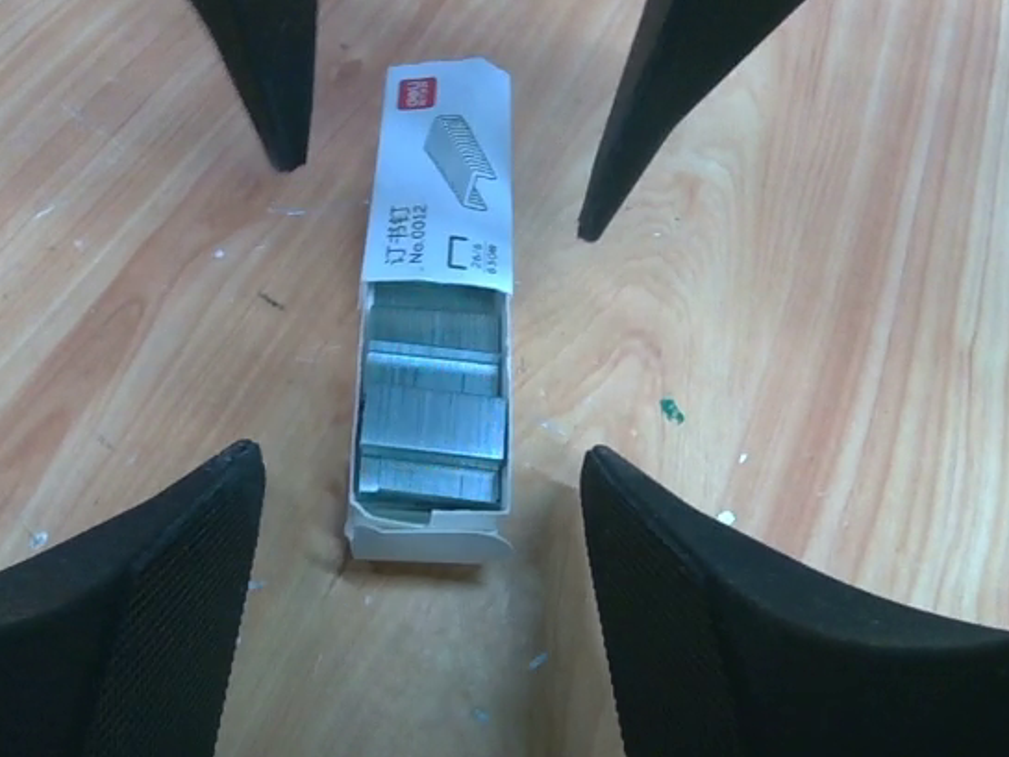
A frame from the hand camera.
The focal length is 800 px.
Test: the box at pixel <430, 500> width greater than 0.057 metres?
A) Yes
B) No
B
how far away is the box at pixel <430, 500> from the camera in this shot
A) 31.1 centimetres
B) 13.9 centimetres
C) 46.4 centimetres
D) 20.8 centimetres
B
